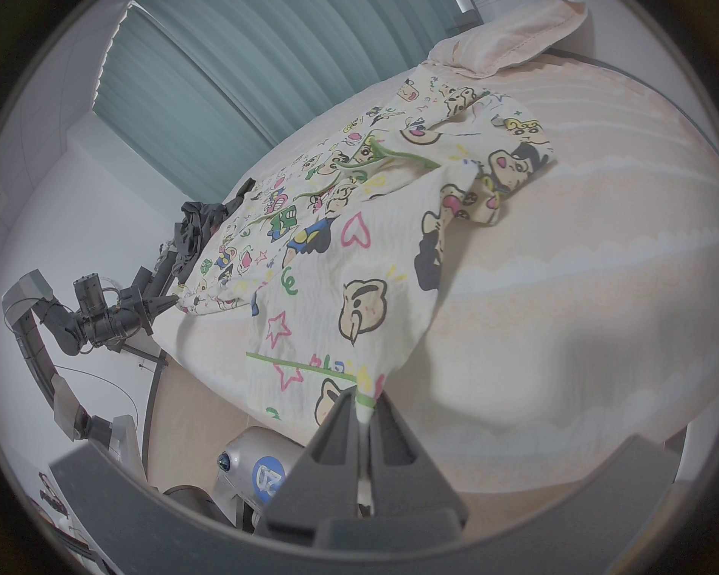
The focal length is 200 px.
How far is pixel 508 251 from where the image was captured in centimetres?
8.8

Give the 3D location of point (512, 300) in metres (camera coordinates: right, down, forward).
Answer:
(0.072, 0.006, 0.078)

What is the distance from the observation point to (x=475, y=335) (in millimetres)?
81

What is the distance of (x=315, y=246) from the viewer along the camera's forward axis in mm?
128

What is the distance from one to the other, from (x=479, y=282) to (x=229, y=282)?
0.850ft

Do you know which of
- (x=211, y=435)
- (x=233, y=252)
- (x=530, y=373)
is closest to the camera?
(x=530, y=373)

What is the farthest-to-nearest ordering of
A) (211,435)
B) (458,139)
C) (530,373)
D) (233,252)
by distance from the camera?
(211,435), (233,252), (458,139), (530,373)

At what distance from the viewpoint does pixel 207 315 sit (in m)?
0.258

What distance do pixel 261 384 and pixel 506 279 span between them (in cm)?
16.7

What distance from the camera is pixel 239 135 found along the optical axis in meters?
1.319

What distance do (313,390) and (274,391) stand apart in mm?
35

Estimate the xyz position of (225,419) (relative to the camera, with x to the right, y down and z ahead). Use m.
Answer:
(-0.685, 0.673, 0.758)

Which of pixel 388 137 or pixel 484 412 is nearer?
pixel 484 412

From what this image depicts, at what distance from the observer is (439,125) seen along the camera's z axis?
0.173 metres

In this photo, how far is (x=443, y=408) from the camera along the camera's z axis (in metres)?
0.073

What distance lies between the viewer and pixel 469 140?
3.67 inches

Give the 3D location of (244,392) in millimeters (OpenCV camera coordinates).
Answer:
(-101, 92, 143)

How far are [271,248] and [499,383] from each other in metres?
0.253

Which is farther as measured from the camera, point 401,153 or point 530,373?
point 401,153

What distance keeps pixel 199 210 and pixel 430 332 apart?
90.7 centimetres

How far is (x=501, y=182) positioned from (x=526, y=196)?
0.020m

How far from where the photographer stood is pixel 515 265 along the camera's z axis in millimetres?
83

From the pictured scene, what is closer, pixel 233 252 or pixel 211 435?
pixel 233 252
